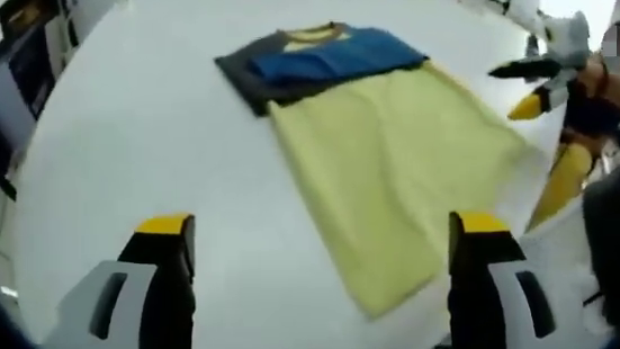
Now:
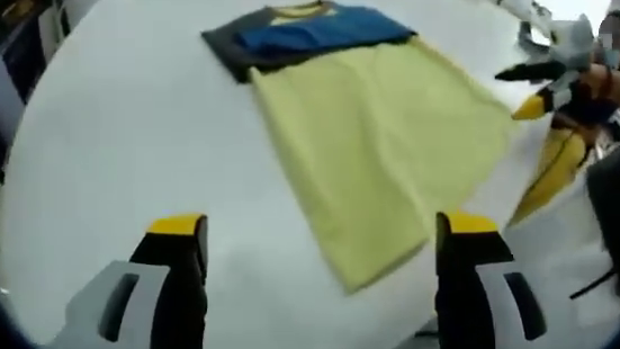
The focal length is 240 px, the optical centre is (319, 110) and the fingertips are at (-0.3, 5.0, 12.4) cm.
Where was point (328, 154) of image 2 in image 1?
[348, 191]
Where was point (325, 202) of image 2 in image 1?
[347, 238]
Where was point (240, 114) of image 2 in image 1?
[257, 148]
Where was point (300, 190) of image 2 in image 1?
[325, 229]
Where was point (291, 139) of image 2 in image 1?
[312, 176]
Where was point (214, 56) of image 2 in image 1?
[229, 85]
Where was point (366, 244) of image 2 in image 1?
[384, 274]
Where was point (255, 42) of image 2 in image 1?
[271, 71]
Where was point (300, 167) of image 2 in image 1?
[323, 205]
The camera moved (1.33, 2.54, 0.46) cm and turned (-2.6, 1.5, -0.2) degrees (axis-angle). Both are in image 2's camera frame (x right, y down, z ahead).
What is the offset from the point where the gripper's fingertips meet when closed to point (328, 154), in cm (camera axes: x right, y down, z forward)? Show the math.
Match in image 1: (348, 191)
Lens distortion: too large to triangulate
Depth ~ 20.8 cm
Right of the camera = (x - centre x) * depth / focal length = (328 - 319) * 20.8 / 240 = 0.8 cm
Down from the camera = (y - centre y) * depth / focal length = (154 - 110) * 20.8 / 240 = 3.8 cm
Offset = (right, down, depth) - fingertips = (0.8, 3.8, 20.8) - (-0.3, 5.0, 12.4) = (1.1, -1.2, 8.4) cm
Between the fingers? no
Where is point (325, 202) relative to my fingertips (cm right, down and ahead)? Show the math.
Match in image 1: (347, 238)
Lens distortion: too large to triangulate
Depth ~ 17.6 cm
Right of the camera ~ 0.5 cm
Down from the camera ~ 7.1 cm
Offset = (right, down, depth) - fingertips = (0.5, 7.1, 17.6) - (-0.3, 5.0, 12.4) = (0.8, 2.1, 5.2) cm
Between the fingers? no
